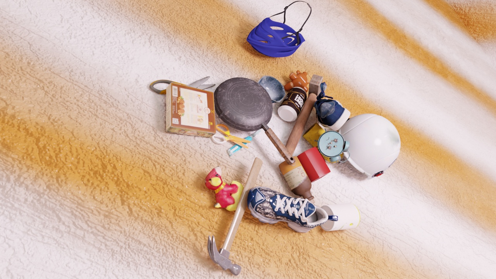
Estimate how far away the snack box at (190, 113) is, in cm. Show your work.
Edges: (190, 86), (190, 135)
Physical size across the line of sight ≈ 14.6 cm
Size in pixels = 135 - 86 = 49 px
Focal length ≈ 360 px
Distance = focal length * physical size / size in pixels = 360 * 14.6 / 49 = 107.3 cm
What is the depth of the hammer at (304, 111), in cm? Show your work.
Edges: (319, 75), (289, 152)
Physical size across the line of sight ≈ 28.5 cm
Size in pixels = sqrt((319 - 289)^2 + (152 - 75)^2) = 83 px
Distance = focal length * physical size / size in pixels = 360 * 28.5 / 83 = 123.6 cm
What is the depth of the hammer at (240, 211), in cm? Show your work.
Edges: (257, 157), (233, 274)
Physical size across the line of sight ≈ 32.8 cm
Size in pixels = sqrt((257 - 233)^2 + (274 - 157)^2) = 119 px
Distance = focal length * physical size / size in pixels = 360 * 32.8 / 119 = 99.2 cm
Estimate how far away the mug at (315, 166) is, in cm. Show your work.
Edges: (306, 150), (321, 177)
Physical size across the line of sight ≈ 10.3 cm
Size in pixels = sqrt((321 - 306)^2 + (177 - 150)^2) = 31 px
Distance = focal length * physical size / size in pixels = 360 * 10.3 / 31 = 119.6 cm
